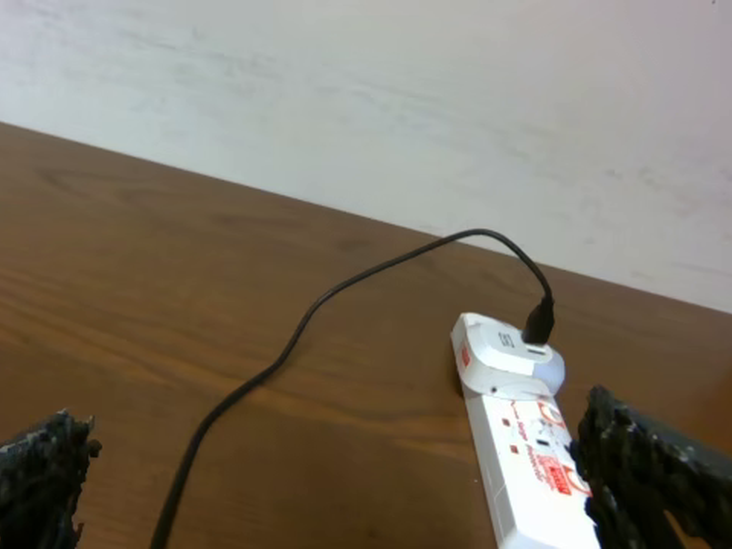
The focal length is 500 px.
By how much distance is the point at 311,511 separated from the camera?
0.859 feet

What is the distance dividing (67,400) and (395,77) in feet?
1.470

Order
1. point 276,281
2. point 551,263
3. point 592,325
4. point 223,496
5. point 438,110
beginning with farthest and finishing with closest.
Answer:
point 551,263 → point 438,110 → point 592,325 → point 276,281 → point 223,496

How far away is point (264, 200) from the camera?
581 mm

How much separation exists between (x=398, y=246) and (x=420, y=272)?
0.055 metres

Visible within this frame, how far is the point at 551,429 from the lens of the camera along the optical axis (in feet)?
1.089

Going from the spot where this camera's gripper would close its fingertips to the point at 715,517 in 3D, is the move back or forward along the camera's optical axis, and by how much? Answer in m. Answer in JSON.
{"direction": "back", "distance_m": 0.026}

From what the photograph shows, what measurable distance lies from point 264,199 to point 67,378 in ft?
1.121

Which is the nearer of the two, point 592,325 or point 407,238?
point 592,325

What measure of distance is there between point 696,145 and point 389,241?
0.351m

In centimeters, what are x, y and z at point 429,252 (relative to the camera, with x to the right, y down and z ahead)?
(7.1, -2.5, 57.7)

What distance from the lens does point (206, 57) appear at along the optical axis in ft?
1.752

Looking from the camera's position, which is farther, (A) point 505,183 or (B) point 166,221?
(A) point 505,183

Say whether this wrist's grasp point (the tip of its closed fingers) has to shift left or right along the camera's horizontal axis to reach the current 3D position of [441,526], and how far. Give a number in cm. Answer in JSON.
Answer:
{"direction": "right", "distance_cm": 5.1}

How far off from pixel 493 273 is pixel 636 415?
49.8 cm

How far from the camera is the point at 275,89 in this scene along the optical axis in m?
0.552

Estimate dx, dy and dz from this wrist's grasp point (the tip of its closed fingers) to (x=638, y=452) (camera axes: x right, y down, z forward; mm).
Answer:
(52, -6, -12)

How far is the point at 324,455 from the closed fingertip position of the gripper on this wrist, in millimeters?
215

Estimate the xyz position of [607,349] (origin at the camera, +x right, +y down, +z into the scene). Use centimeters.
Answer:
(22.7, 7.1, 49.1)

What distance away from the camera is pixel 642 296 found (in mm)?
628

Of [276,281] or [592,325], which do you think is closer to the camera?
[276,281]

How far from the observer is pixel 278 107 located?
22.09 inches

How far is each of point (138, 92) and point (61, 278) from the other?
0.288m

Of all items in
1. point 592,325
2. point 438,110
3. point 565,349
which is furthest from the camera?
point 438,110

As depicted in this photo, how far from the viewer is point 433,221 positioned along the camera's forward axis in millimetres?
631

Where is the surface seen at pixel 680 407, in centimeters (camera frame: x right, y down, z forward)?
(26.4, 11.2, 44.3)

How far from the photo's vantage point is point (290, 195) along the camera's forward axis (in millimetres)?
611
